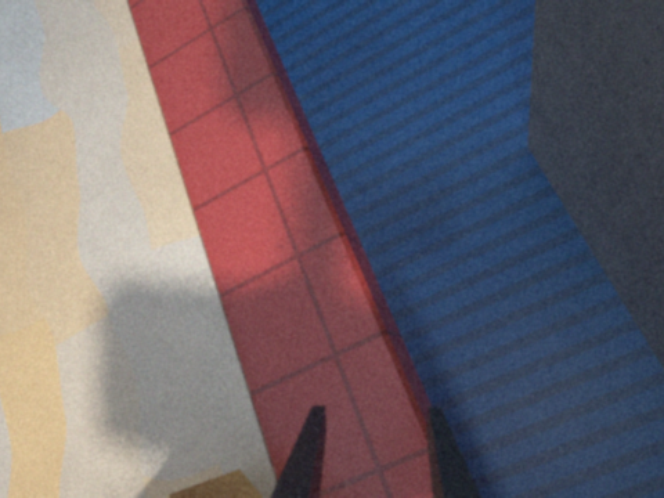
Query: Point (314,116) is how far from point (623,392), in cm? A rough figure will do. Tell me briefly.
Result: The segment joining point (623,392) and point (314,116) has a length of 82 centimeters.
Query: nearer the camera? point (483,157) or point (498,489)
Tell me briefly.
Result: Of point (483,157) and point (498,489), nearest the camera position is point (498,489).
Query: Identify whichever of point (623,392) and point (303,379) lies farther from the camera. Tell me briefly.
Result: Given point (623,392) and point (303,379), the farther one from the lens is point (623,392).
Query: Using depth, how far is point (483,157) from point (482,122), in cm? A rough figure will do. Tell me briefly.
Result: The real-world distance between point (483,157) and point (482,122) is approximately 8 centimeters.
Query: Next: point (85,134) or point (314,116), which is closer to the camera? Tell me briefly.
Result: Of point (85,134) and point (314,116), the shallower in depth is point (85,134).
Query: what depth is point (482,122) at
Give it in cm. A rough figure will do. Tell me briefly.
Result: Point (482,122) has a depth from the camera of 99 centimeters.
